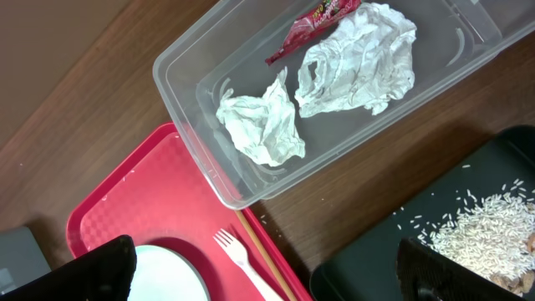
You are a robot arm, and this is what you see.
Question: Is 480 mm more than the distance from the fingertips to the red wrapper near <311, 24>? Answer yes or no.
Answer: Yes.

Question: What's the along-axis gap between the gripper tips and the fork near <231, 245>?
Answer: 20 cm or so.

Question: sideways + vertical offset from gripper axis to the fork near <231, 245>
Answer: Move 5 cm left and 20 cm down.

